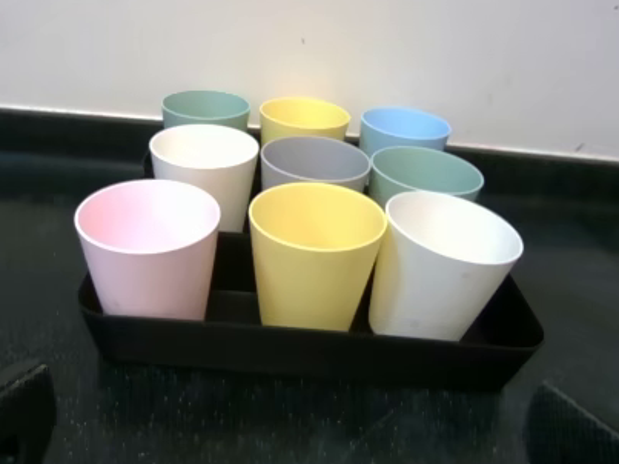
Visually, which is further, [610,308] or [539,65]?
[539,65]

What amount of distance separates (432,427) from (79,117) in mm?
443

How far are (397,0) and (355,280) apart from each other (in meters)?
0.288

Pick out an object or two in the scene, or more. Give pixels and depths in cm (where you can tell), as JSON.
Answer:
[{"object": "pink cup", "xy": [148, 248]}, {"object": "slightly tilted white cup", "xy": [444, 263], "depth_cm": 25.8}]

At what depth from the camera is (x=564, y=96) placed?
487 millimetres

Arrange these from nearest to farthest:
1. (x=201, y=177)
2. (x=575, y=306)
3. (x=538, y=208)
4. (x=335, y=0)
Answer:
(x=201, y=177)
(x=575, y=306)
(x=335, y=0)
(x=538, y=208)

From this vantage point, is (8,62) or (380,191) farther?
(8,62)

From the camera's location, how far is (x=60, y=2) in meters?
0.455

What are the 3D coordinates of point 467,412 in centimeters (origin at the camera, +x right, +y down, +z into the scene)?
(8.9, 10.3, 28.8)

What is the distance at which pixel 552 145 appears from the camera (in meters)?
0.515

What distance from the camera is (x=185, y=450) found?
24.1 centimetres

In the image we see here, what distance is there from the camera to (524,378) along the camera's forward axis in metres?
0.318

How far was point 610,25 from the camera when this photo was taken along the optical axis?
0.459 m

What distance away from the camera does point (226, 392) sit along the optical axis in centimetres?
27.7

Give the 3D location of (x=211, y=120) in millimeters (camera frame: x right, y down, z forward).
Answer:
(-79, -89, 396)

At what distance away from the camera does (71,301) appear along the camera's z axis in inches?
12.78

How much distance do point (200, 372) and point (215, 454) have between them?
0.182 ft

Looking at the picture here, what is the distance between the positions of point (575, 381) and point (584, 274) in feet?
0.467
